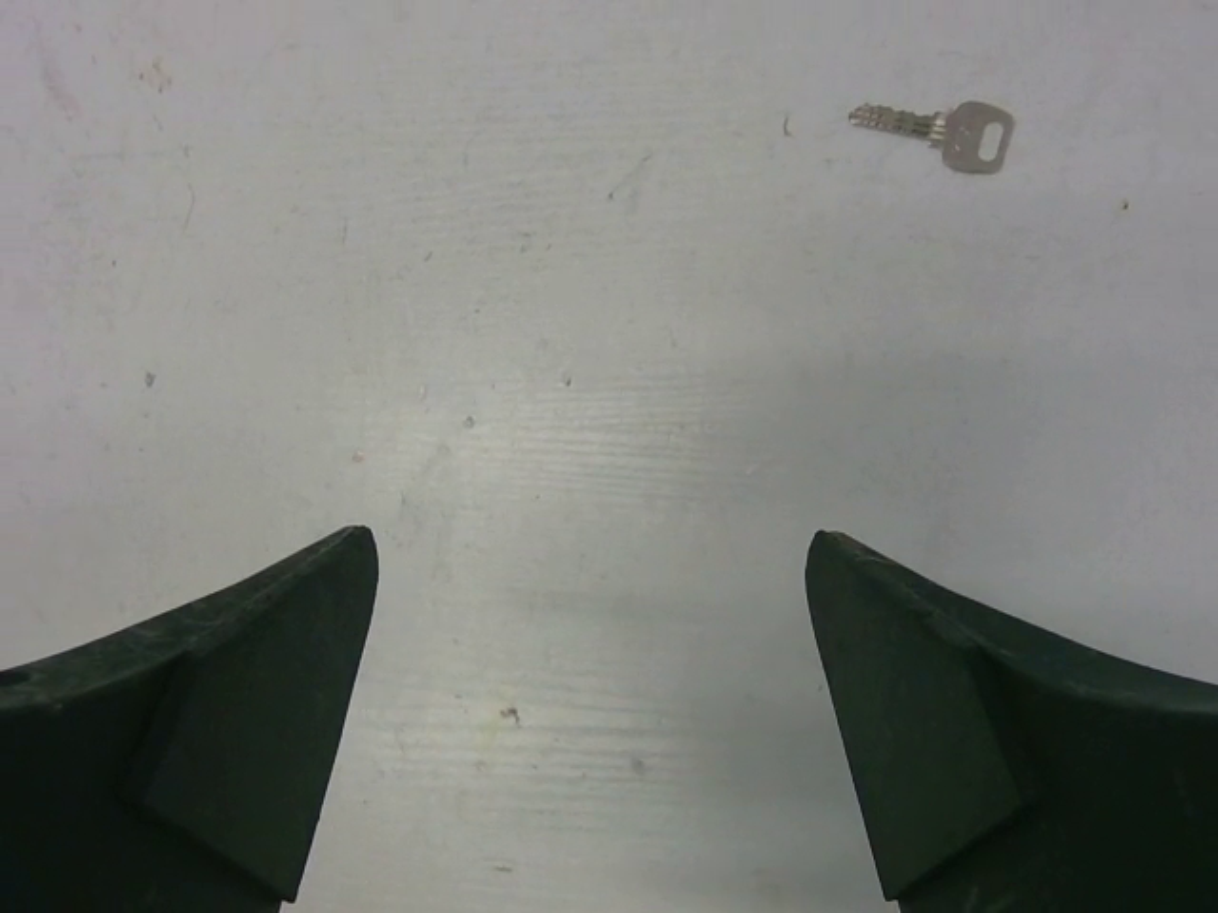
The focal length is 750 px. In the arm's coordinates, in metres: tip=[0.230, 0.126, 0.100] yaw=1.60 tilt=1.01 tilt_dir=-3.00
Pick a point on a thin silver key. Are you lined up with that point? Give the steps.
Thin silver key: pixel (975, 132)
Spot straight below the gripper: (648, 549)
Gap right in the picture ≈ 0.111 m
Gap up in the picture ≈ 0.139 m
Picture right, in the arm's axes = (cos(yaw), sin(yaw)) = (cos(1.60), sin(1.60)) = (-0.029, 1.000)
Picture up, in the arm's axes = (-sin(yaw), cos(yaw)) = (-1.000, -0.029)
Move = gap right * picture right + gap up * picture up = 0.111 * (-0.029, 1.000) + 0.139 * (-1.000, -0.029) = (-0.142, 0.107) m
Goal = tip + move = (0.230, 0.126) + (-0.142, 0.107) = (0.088, 0.233) m
Length of the move = sqrt((-0.142)^2 + 0.107^2) = 0.178 m
Lined up (within 0.02 m)? 0.178 >= 0.02, so no
